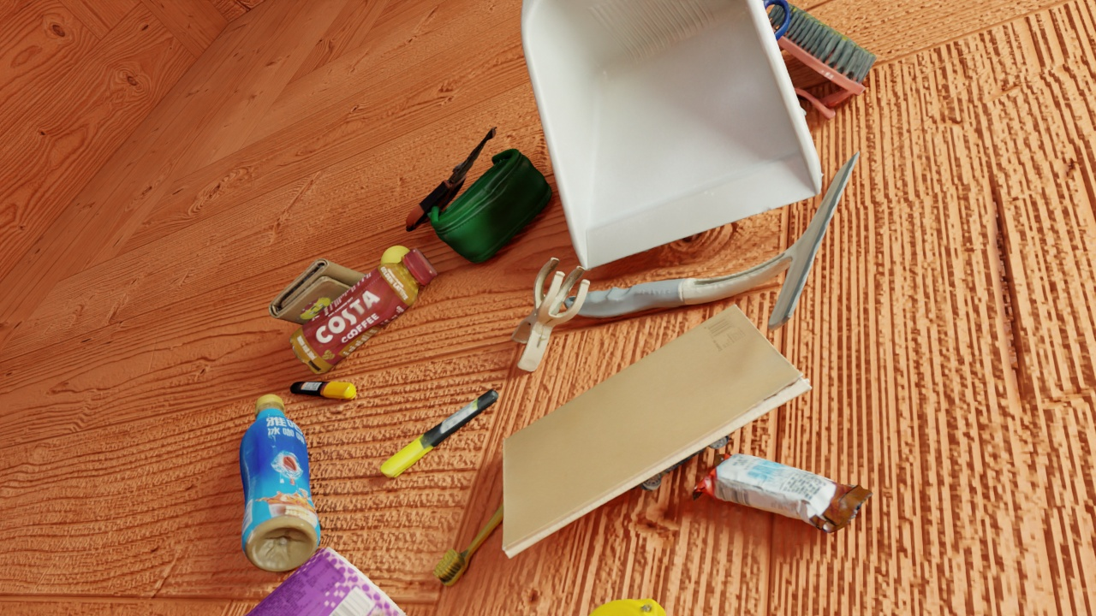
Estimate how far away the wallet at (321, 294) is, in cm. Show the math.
Edge pixels: (276, 319), (344, 266)
Real size ≈ 9.7 cm
Size in pixels = √((344 − 276)² + (319 − 266)²) = 86 px
Focal length ≈ 790 px
Depth = focal length × real size / size in pixels = 790 × 9.7 / 86 = 89.1 cm
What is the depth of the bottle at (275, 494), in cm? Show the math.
Edge pixels: (276, 395), (279, 572)
Real size ≈ 17.1 cm
Size in pixels = √((279 − 276)² + (572 − 395)²) = 177 px
Depth = focal length × real size / size in pixels = 790 × 17.1 / 177 = 76.3 cm
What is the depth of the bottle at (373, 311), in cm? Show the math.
Edge pixels: (299, 359), (428, 260)
Real size ≈ 18.1 cm
Size in pixels = √((428 − 299)² + (359 − 260)²) = 163 px
Depth = focal length × real size / size in pixels = 790 × 18.1 / 163 = 87.7 cm
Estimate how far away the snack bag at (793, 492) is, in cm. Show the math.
Edge pixels: (708, 472), (858, 510)
Real size ≈ 9.4 cm
Size in pixels = √((858 − 708)² + (510 − 472)²) = 155 px
Depth = focal length × real size / size in pixels = 790 × 9.4 / 155 = 47.9 cm
